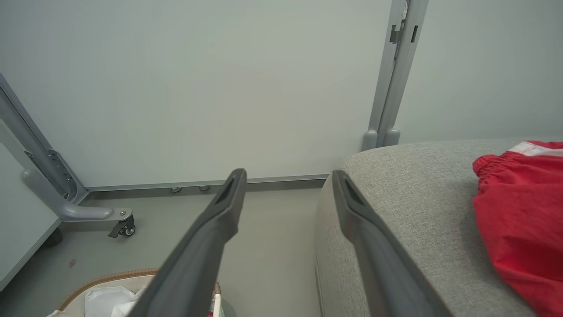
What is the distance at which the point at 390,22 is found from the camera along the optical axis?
47.4cm

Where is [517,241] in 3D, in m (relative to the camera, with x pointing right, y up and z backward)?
(0.175, -0.061, -0.150)

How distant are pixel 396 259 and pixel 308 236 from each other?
1.928 ft

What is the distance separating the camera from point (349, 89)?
1.827ft

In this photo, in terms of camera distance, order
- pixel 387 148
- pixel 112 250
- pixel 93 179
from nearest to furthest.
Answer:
1. pixel 387 148
2. pixel 112 250
3. pixel 93 179

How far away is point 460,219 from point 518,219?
0.242 feet

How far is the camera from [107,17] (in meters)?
0.445

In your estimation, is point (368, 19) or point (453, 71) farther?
point (453, 71)

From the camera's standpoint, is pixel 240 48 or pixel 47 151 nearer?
pixel 240 48

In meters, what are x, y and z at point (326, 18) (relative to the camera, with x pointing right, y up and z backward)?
(0.100, 0.305, -0.466)

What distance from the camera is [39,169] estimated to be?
2.023ft

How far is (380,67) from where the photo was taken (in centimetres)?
52.9

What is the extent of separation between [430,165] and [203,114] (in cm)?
52.5

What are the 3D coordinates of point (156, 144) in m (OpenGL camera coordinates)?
(-0.367, 0.041, -0.634)

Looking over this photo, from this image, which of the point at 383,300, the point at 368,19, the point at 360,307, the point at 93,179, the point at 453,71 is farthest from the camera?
the point at 93,179

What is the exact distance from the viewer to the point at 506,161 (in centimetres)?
19.7

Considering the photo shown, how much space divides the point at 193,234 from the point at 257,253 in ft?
1.838

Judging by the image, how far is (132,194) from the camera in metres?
0.796

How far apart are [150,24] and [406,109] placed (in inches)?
26.13

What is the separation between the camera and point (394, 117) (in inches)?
23.79

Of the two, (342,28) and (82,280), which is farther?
(82,280)

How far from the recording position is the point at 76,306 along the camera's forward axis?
1.215 feet

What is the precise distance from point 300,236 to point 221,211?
57.8 centimetres
